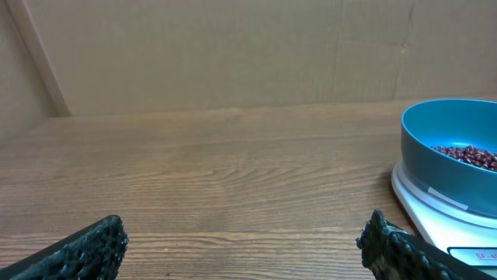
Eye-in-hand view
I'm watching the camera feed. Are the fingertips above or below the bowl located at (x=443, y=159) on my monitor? below
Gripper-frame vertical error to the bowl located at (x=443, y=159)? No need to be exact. 4 cm down
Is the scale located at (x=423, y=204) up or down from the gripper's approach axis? down
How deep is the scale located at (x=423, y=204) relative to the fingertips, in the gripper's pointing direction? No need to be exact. 15 cm
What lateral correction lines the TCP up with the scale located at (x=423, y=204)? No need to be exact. 19 cm right
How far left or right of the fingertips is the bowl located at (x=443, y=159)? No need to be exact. 18 cm right
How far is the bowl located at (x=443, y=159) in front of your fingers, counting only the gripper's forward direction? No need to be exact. 13 cm
